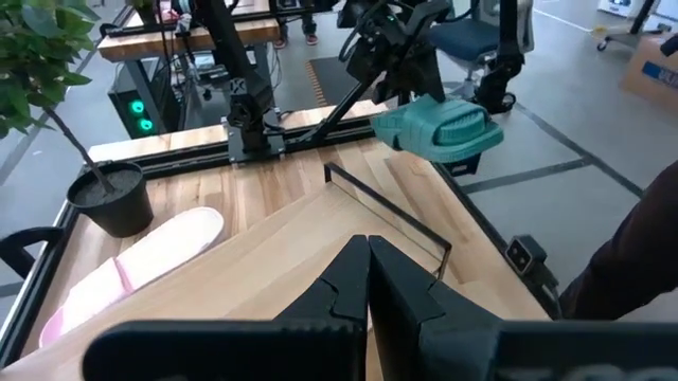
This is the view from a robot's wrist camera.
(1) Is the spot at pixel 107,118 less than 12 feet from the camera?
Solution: yes
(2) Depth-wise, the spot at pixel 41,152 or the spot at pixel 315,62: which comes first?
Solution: spot at pixel 41,152
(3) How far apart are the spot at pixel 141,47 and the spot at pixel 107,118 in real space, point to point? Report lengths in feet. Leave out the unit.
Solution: 5.1
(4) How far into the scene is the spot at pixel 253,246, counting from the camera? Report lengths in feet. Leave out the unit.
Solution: 1.4
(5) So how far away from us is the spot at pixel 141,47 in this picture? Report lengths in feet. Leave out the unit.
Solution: 5.0
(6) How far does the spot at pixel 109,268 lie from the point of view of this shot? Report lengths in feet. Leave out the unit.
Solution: 1.6
